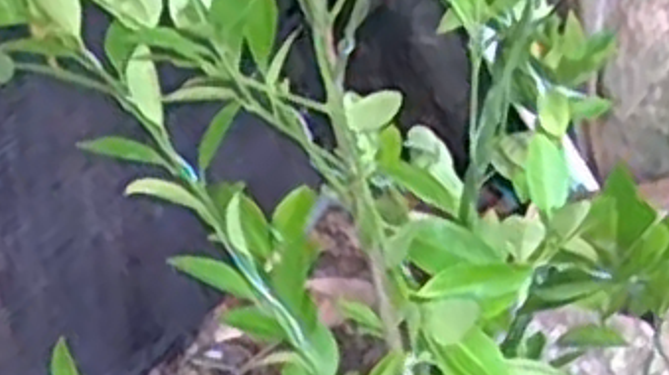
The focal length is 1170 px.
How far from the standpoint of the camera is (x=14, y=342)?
144.9cm

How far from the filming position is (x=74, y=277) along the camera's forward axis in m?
1.512

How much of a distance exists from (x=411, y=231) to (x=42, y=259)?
1125 millimetres

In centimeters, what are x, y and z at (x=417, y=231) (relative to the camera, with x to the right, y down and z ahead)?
(3.0, 1.6, 42.9)

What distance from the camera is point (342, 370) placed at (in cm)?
67.1

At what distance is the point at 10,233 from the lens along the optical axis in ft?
4.735

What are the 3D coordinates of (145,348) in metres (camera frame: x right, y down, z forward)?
(-0.251, 0.215, 1.584)

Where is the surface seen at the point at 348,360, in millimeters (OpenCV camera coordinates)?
(8, 98, 665)

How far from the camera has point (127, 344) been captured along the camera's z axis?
1571 mm

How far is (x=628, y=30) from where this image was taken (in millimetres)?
1896

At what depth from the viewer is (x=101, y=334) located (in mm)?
1541

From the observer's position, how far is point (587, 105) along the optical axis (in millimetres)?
584

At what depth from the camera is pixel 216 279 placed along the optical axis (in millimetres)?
682
